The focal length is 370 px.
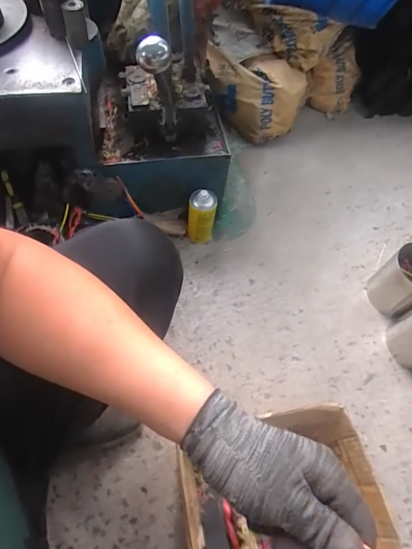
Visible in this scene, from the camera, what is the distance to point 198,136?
0.805 m

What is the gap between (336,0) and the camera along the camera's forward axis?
36.15 inches

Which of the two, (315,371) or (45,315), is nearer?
(45,315)

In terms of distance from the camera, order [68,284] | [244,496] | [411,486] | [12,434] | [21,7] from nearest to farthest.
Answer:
1. [244,496]
2. [68,284]
3. [12,434]
4. [21,7]
5. [411,486]

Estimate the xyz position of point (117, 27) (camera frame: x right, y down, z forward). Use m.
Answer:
(-0.195, -0.549, 0.748)

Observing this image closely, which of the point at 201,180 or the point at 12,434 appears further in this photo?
the point at 201,180

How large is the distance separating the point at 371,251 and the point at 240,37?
2.346 ft

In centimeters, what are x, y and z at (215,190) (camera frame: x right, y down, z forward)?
(2.2, -20.5, 86.0)

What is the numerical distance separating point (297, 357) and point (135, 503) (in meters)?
0.420

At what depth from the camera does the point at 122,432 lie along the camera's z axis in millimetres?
744

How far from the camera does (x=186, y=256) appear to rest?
3.115ft

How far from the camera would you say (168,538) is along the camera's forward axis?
2.411 ft

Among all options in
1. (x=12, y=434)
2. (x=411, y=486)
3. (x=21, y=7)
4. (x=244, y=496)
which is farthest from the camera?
(x=411, y=486)

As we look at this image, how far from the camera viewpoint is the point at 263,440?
12.47 inches

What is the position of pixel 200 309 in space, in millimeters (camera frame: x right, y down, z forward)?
(-14, 70, 890)

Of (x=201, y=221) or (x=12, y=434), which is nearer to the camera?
(x=12, y=434)

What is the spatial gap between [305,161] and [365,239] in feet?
0.970

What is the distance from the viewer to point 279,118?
1.063 meters

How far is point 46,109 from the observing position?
0.593m

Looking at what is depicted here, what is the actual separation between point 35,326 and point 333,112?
3.968ft

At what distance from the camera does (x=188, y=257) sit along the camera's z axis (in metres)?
0.947

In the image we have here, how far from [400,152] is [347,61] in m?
0.340

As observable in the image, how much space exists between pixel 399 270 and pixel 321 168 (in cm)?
41.8
